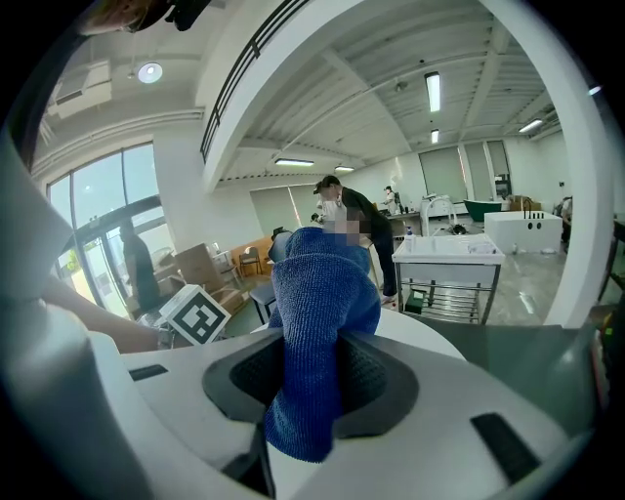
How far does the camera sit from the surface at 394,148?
392.6 cm.
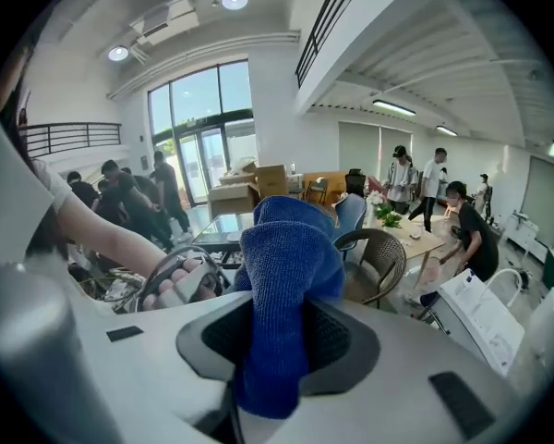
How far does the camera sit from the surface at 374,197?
115.4 cm.
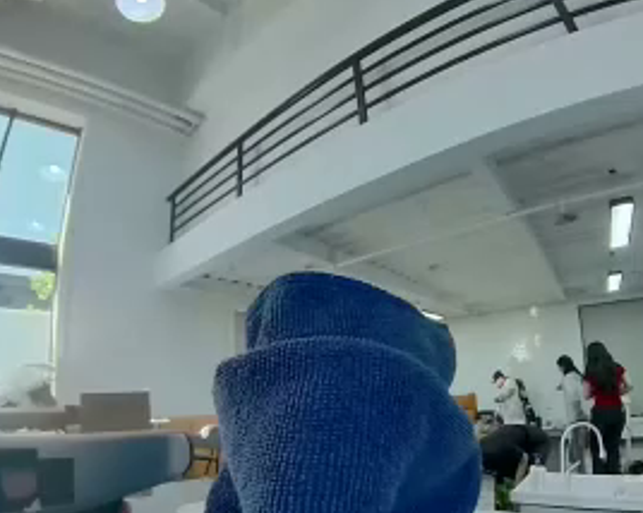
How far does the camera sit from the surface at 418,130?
219.6 cm.
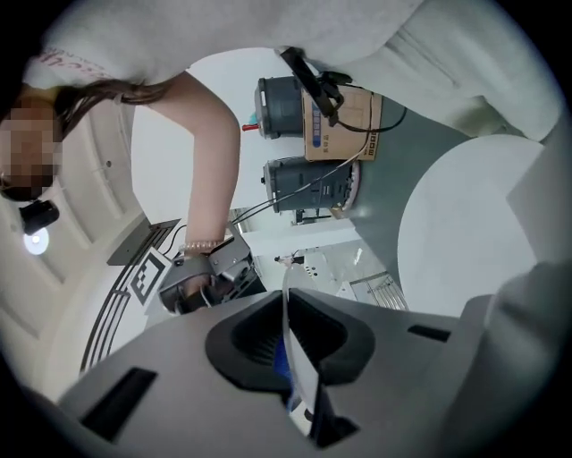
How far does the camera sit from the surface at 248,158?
192.5 cm.
